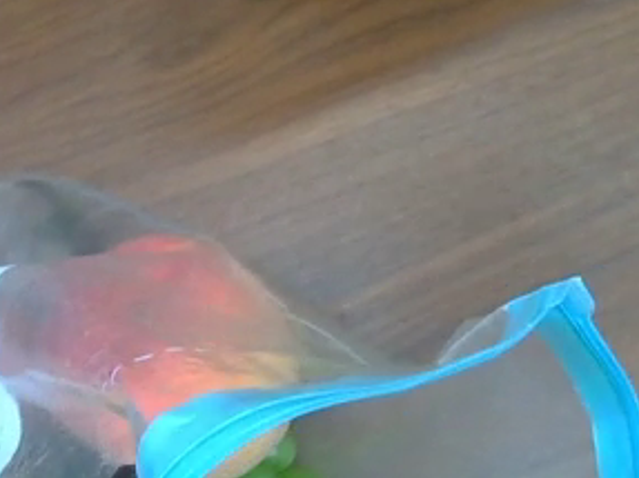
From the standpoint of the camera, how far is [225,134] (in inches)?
14.40

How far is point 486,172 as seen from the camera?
0.369 meters

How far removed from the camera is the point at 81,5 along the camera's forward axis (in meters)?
0.373

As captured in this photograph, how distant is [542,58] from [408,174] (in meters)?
0.073

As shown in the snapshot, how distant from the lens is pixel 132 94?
0.367 m

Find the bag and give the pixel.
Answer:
(459,474)

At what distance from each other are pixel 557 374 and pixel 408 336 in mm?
61

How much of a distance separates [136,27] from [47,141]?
0.061 meters

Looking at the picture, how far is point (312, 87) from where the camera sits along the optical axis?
372mm

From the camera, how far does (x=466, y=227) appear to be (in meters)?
0.364

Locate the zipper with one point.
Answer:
[366,390]

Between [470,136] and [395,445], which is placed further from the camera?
[470,136]

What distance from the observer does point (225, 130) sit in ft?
1.201

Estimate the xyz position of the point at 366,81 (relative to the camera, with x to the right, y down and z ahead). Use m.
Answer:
(0.018, -0.064, 0.374)

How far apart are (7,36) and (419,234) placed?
0.633 ft

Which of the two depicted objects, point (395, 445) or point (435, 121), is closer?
point (395, 445)

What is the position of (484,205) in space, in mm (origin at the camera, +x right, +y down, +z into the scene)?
(65, -12, 366)

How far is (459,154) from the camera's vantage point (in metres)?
0.370
